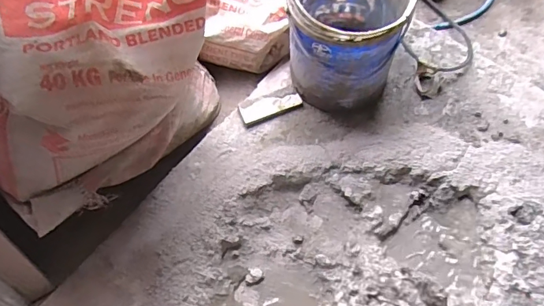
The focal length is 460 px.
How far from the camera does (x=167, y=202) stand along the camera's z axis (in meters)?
0.71

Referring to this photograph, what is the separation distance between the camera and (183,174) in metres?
0.73

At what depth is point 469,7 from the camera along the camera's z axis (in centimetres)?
88.0

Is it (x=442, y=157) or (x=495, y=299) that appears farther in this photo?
(x=442, y=157)

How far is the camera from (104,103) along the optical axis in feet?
1.76

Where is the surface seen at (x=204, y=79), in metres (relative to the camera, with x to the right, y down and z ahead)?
(-0.113, -0.124, 0.775)

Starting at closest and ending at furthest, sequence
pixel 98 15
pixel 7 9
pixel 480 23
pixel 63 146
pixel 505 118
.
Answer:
pixel 7 9
pixel 98 15
pixel 63 146
pixel 505 118
pixel 480 23

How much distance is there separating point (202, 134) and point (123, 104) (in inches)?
9.19

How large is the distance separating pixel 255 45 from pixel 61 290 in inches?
18.85

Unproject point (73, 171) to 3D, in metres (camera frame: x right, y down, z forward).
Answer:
(-0.256, 0.023, 0.593)

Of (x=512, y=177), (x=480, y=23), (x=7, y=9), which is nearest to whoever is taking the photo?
(x=7, y=9)

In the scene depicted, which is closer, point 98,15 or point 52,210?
point 98,15

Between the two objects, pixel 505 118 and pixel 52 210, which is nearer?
pixel 52 210

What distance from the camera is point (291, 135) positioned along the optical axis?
74.9cm

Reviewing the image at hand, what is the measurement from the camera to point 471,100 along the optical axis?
76.2 centimetres

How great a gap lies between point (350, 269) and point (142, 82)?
36.3 centimetres

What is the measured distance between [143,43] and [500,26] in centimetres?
67.6

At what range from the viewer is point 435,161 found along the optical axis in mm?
675

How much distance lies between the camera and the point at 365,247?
62.1cm

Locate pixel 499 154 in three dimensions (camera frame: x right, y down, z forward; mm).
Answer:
(351, 2, 710)

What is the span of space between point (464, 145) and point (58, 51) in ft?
1.90

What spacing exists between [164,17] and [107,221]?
347 mm

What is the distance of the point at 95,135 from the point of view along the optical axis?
54.7cm
